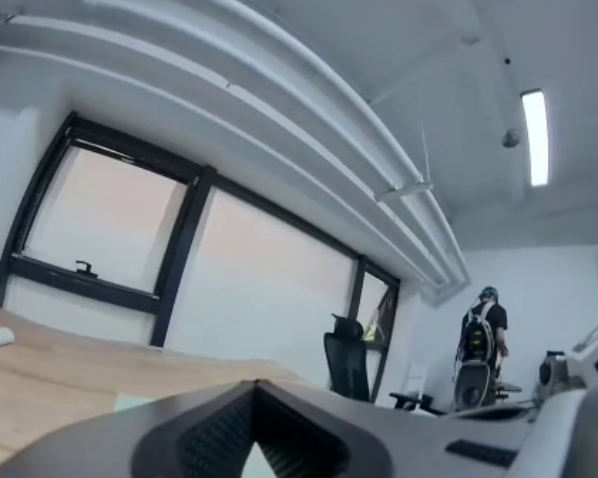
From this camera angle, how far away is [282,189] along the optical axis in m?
1.366

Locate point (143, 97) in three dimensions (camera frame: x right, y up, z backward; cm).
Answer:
(-69.5, 73.0, -80.1)

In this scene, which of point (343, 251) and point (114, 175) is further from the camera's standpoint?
point (343, 251)

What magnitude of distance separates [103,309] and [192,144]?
0.981 metres

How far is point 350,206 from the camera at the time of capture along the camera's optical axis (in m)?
1.684

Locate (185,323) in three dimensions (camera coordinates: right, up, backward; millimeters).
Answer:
(-609, -456, -998)

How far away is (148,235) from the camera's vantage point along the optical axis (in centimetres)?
95.9

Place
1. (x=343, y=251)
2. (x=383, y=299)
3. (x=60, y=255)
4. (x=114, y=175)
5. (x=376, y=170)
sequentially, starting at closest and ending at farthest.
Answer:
(x=60, y=255) < (x=114, y=175) < (x=376, y=170) < (x=343, y=251) < (x=383, y=299)

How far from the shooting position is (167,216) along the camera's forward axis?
104.0 cm

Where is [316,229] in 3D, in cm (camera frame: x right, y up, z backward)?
(14.2, 7.5, -175.9)

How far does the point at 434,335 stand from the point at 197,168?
304.1 cm

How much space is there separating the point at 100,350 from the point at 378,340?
246.0 centimetres

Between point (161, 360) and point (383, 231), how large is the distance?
1.842 metres

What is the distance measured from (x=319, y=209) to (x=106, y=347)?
1409 mm

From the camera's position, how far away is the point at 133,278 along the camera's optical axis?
869mm

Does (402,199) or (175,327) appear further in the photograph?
(402,199)

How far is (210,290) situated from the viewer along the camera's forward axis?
1.130 m

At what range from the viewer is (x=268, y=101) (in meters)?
0.985

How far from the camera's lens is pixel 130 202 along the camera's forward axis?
91.4 cm

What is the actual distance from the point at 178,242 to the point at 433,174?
107.94 inches

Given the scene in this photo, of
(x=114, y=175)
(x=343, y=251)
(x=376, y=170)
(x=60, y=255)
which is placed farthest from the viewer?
(x=343, y=251)

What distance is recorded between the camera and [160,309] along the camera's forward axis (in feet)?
2.867

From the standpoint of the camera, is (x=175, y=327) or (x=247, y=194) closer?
(x=175, y=327)
